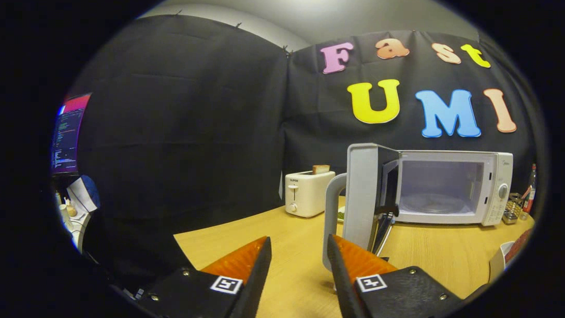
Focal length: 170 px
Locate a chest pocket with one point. not in the image
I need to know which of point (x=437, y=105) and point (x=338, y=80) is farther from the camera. point (x=338, y=80)
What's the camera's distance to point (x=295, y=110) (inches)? 43.4
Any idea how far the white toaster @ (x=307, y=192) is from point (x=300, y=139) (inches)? 23.9
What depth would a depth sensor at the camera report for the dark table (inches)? no dark table in view
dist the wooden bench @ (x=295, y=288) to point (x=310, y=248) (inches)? 5.5
